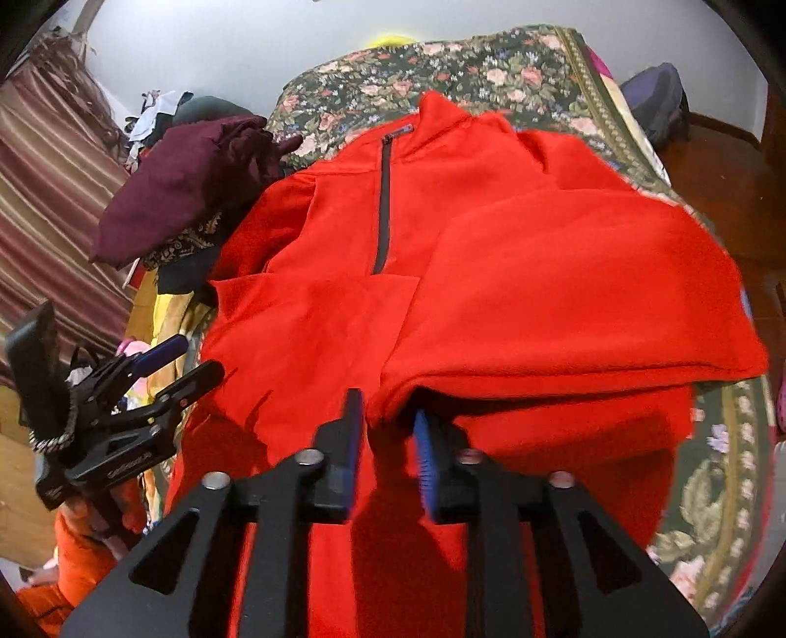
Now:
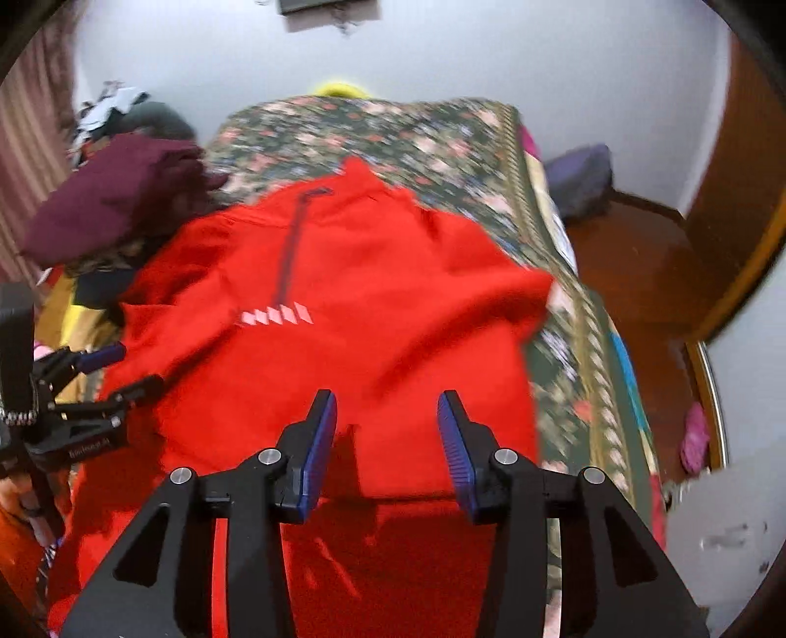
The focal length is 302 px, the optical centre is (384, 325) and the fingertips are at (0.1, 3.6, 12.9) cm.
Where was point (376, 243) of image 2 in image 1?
[475, 170]
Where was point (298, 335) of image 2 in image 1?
[405, 276]
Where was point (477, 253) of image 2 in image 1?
[589, 170]
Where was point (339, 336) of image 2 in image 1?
[449, 271]
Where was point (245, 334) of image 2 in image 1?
[347, 285]
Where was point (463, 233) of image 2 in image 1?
[568, 149]
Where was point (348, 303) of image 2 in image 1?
[454, 235]
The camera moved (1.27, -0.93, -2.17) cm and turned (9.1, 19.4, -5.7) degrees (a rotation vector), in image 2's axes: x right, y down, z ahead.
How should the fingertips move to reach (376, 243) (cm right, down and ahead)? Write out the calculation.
Match in image 1: (475, 170)
Lens distortion: too large to triangulate
Estimated depth ≈ 24.5 cm
Right of the camera ≈ -0.7 cm
Down from the camera ≈ -6.8 cm
From the fingertips = (right, down, depth) − fingertips = (-0.7, -6.8, 24.5) − (0.1, 3.6, 12.9) = (-0.8, -10.4, 11.6) cm
Between the fingers? no
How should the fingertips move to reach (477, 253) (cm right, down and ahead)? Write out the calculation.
Match in image 1: (589, 170)
Lens distortion: too large to triangulate
Estimated depth ≈ 23.4 cm
Right of the camera ≈ 7.6 cm
Down from the camera ≈ -5.9 cm
From the fingertips = (right, down, depth) − fingertips = (7.6, -5.9, 23.4) − (0.1, 3.6, 12.9) = (7.5, -9.5, 10.5) cm
Between the fingers? no
